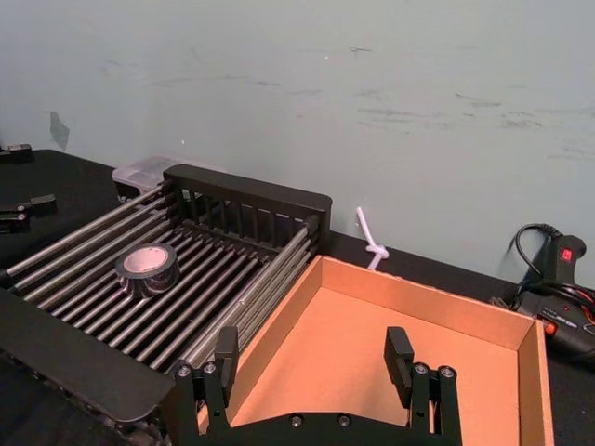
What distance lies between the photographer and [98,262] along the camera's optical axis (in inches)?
14.74

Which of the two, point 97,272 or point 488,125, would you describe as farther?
point 97,272

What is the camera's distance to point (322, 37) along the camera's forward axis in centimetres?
38.4

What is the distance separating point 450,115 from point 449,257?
0.543ft

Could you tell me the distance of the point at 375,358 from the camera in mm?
315

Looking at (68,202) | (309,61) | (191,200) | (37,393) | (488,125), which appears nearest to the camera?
(37,393)

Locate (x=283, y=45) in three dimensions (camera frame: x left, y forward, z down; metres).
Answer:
(0.019, 0.409, -0.205)

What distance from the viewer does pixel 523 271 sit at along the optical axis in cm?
39.3

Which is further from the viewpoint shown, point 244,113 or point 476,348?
point 244,113

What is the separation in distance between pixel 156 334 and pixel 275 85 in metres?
0.305

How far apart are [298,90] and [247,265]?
0.689 ft

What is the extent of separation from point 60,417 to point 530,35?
47.9cm

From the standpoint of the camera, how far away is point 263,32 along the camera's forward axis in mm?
413

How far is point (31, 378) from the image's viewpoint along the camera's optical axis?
301mm

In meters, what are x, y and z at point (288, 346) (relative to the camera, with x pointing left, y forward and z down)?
(0.010, 0.327, 0.105)

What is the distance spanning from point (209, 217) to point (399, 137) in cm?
23.9

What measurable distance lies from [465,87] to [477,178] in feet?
0.300

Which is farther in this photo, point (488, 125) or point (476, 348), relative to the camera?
point (488, 125)

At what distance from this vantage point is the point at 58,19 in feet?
1.904

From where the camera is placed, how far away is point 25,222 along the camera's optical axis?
30.8cm

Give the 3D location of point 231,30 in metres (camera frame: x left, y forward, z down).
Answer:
(0.082, 0.433, -0.236)

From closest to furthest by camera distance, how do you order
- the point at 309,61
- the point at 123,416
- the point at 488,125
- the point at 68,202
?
1. the point at 123,416
2. the point at 488,125
3. the point at 309,61
4. the point at 68,202

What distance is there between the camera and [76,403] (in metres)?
0.280
